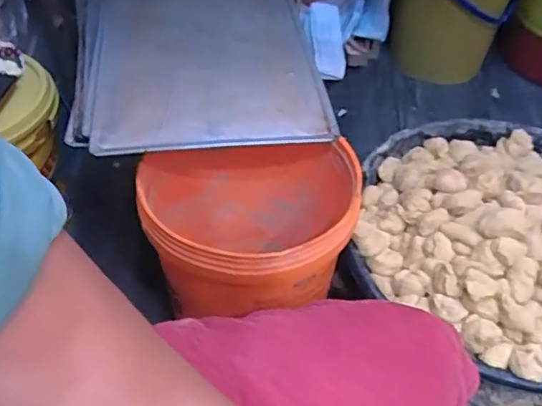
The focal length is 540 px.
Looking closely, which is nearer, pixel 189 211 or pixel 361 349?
pixel 361 349

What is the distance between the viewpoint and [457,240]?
33.00 inches

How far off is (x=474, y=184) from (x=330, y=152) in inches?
11.03

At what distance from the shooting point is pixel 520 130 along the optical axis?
1066mm

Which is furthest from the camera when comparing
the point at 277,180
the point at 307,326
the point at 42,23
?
the point at 42,23

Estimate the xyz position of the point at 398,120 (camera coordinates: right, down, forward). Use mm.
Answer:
(314, -204, 1356)

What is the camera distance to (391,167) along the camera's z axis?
3.356 feet

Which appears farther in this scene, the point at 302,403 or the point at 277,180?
the point at 277,180

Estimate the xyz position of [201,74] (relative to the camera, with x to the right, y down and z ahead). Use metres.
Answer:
(-0.110, -0.202, 0.854)

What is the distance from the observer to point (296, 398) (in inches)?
16.57

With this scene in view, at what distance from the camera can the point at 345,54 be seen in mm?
1485

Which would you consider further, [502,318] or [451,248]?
[451,248]

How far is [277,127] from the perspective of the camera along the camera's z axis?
0.730 metres

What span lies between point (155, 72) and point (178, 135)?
0.196 meters

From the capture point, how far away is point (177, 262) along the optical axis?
0.689 meters

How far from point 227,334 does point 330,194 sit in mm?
478

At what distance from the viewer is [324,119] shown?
0.750m

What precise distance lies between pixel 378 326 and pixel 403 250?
43.3 centimetres

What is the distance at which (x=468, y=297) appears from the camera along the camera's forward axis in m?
0.774

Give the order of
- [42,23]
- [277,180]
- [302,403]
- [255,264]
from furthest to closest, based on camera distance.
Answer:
[42,23] → [277,180] → [255,264] → [302,403]

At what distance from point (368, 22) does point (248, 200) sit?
2.721ft

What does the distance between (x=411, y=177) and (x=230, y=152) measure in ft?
1.107

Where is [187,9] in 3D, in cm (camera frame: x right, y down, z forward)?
(-15.8, -36.7, 102.6)
